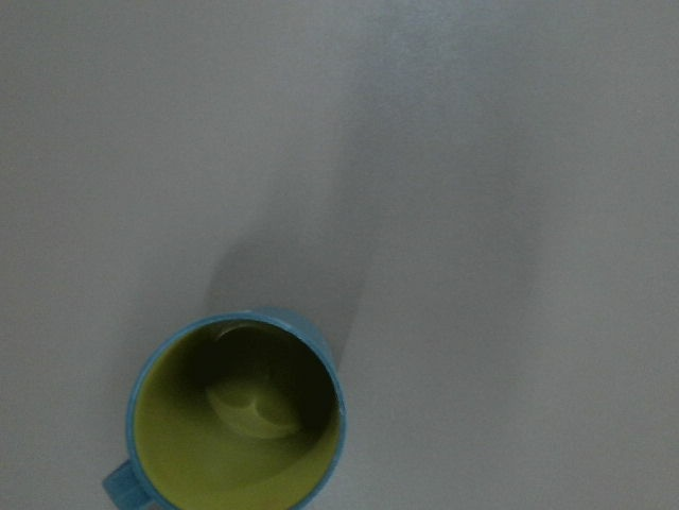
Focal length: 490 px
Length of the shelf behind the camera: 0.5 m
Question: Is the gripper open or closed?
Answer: The gripper can't be seen in this photo, so there is no way to tell whether it is open or closed.

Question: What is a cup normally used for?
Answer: A cup is normally used for holding and drinking liquids.

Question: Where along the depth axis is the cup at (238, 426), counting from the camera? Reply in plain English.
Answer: Estimated at 10.9 inches.

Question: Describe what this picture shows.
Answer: A blue cup with a yellow-green inside and a handle sits on a plain, pale grey surface, seen from above in dim light.

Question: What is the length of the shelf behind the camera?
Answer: The shelf behind the camera is 0.5 m long.

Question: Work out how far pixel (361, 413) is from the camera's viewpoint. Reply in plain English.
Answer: The depth is 11.2 inches.

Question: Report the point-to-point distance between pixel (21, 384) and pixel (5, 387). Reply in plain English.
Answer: Estimated: 0.4 inches.

